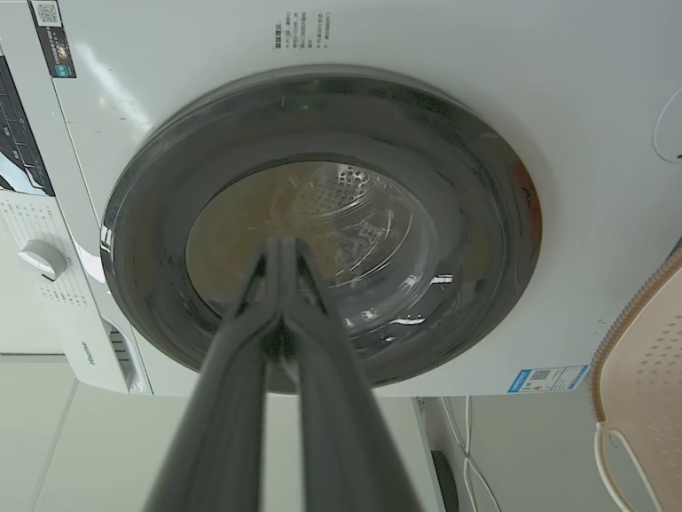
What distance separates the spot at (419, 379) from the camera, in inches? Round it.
29 inches

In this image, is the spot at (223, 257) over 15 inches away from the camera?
yes

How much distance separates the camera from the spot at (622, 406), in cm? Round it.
57 centimetres

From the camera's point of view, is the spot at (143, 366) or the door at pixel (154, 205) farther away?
the spot at (143, 366)

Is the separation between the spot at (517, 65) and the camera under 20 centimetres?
no

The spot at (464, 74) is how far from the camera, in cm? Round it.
41 centimetres

